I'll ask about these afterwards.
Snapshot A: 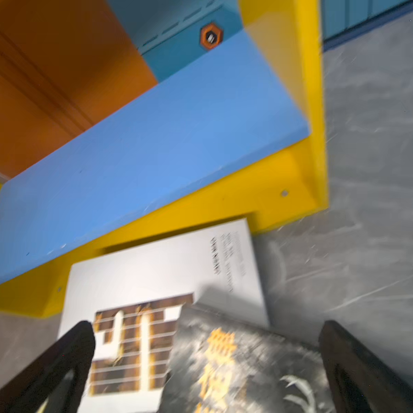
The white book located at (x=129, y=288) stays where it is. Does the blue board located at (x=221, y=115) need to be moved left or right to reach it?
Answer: left
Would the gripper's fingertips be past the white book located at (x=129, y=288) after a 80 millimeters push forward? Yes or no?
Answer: no
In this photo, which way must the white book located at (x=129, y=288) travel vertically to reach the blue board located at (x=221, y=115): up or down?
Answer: up
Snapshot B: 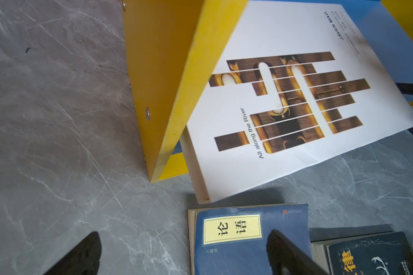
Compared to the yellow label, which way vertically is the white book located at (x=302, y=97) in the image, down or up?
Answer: up
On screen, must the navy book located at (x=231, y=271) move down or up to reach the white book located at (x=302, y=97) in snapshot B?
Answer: up
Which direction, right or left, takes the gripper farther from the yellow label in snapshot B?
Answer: left
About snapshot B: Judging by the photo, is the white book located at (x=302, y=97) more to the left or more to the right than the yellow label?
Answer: right
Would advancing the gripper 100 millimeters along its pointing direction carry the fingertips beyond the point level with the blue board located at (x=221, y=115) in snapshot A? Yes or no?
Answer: no
